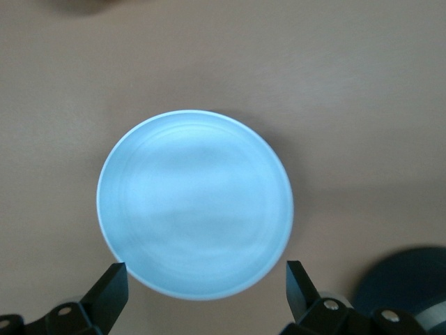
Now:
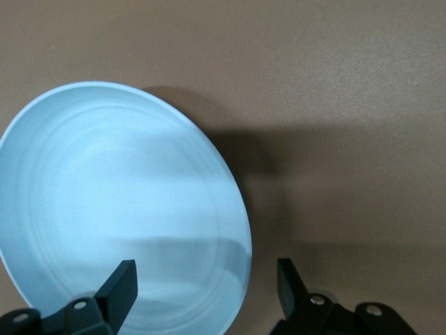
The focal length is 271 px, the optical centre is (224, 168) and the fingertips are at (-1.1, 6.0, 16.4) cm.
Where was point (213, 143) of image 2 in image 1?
[265, 140]
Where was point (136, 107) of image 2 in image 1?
[206, 124]
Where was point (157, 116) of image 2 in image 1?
[220, 128]
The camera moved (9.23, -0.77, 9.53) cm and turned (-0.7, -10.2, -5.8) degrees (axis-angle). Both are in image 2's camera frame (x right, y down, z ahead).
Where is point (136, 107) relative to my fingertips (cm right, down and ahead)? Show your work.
Same point in image 1: (206, 124)
Lens distortion: small
With the camera's turn undone = (206, 124) rotated by (0.7, 10.2, 5.8) degrees = (259, 121)
Disparity in x = 259 - 136 = 123 px
Pixels from centre = 259 - 224 = 35 px
Depth = (focal length * move right - pixels from centre * move ahead) / disparity = (271 * 9.23 - 35 * 9.53) / 123 = (2501.33 - 333.55) / 123 = 2167.78 / 123 = 17.6 cm
Right of the camera = (x - centre x) * depth / focal length = (136 - 224) * 17.6 / 271 = -5.7 cm
Down from the camera = (y - centre y) * depth / focal length = (107 - 168) * 17.6 / 271 = -4.0 cm
Offset = (right, down, depth) - fingertips = (-5.7, -4.0, 17.6) - (-1.1, 6.0, 16.4) = (-4.6, -10.0, 1.2) cm
Between the fingers? no
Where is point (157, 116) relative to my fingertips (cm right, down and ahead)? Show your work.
Same point in image 1: (220, 128)
Lens distortion: small
With the camera's turn undone = (220, 128) rotated by (0.7, 10.2, 5.8) degrees = (273, 126)
Disparity in x = 273 - 157 = 116 px
Pixels from centre = 273 - 224 = 49 px
Depth = (focal length * move right - pixels from centre * move ahead) / disparity = (271 * 9.23 - 49 * 9.53) / 116 = (2501.33 - 466.97) / 116 = 2034.36 / 116 = 17.5 cm
Right of the camera = (x - centre x) * depth / focal length = (157 - 224) * 17.5 / 271 = -4.3 cm
Down from the camera = (y - centre y) * depth / focal length = (116 - 168) * 17.5 / 271 = -3.4 cm
Offset = (right, down, depth) - fingertips = (-4.3, -3.4, 17.5) - (-1.1, 6.0, 16.4) = (-3.2, -9.4, 1.1) cm
Between the fingers? no
